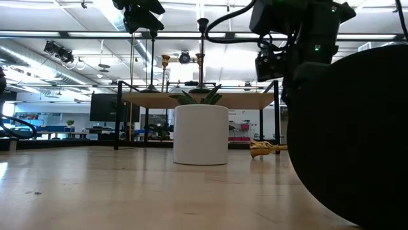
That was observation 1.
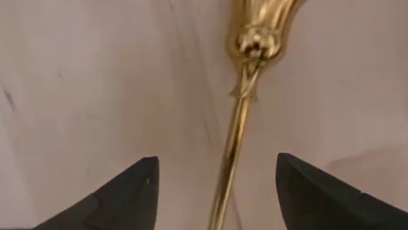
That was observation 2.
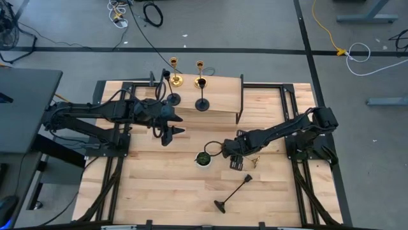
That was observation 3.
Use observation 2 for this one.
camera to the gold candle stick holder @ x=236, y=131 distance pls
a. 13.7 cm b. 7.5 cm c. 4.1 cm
a

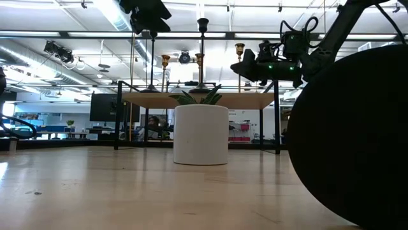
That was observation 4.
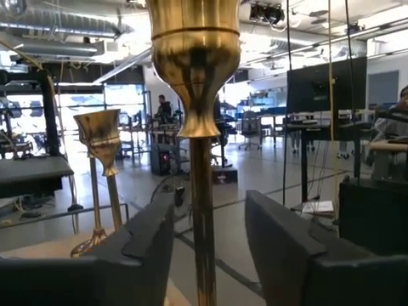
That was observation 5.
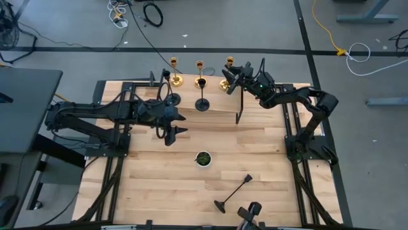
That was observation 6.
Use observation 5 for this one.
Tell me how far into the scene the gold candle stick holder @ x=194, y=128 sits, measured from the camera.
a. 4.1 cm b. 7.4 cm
b

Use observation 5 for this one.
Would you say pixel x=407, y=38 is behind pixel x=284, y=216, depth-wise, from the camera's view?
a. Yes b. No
a

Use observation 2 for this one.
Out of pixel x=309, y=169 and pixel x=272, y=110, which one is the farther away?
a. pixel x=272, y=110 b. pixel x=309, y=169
a

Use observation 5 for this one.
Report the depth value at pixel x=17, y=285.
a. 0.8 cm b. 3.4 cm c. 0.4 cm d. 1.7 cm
b

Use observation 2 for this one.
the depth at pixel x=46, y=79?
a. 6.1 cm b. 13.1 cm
b

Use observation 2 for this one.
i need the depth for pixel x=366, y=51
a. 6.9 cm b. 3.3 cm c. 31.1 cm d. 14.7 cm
d

